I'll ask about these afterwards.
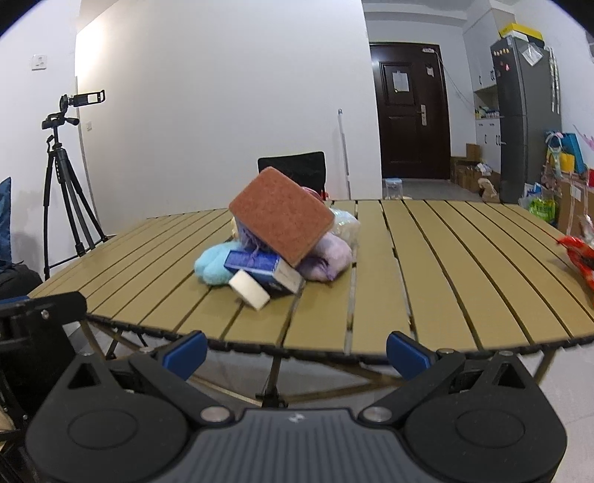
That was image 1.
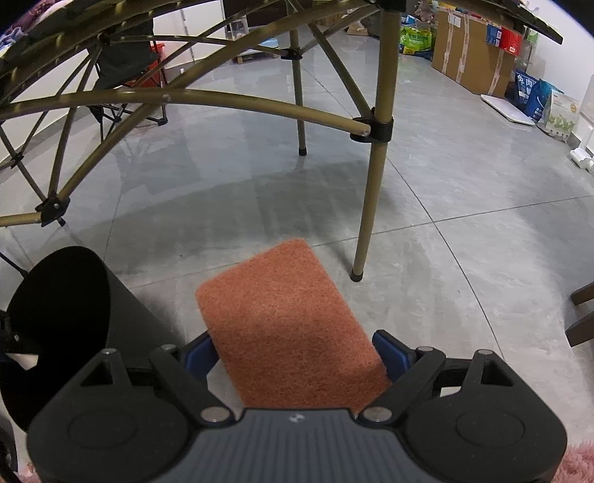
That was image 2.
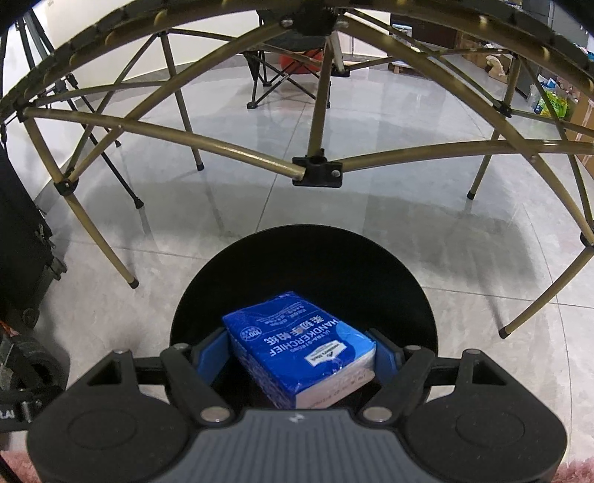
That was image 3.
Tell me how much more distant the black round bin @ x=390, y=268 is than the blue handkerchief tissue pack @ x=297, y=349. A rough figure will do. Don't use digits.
thirteen centimetres
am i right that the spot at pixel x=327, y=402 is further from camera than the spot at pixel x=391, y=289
nope
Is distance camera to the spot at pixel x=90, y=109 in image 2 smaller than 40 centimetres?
nope
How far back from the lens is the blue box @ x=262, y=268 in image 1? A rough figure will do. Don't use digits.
twenty-eight centimetres
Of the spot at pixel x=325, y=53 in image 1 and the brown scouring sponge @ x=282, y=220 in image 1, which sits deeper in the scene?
the spot at pixel x=325, y=53 in image 1
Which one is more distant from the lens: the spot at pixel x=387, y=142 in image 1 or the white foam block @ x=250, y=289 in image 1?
the spot at pixel x=387, y=142 in image 1
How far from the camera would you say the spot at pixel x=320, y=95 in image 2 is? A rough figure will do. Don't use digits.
one hundred one centimetres
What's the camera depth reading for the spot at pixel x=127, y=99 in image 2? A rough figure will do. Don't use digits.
seventeen centimetres
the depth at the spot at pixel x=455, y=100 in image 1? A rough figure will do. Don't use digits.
three hundred eight centimetres
